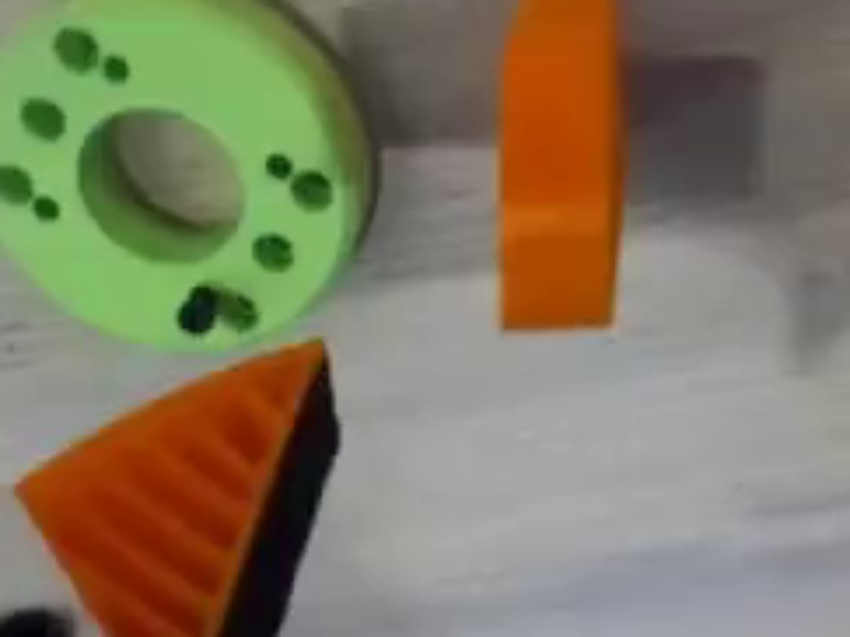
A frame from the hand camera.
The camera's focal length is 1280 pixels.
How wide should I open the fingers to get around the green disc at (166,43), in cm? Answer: 8.5 cm
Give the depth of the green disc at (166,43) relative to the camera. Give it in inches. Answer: 10.9 in
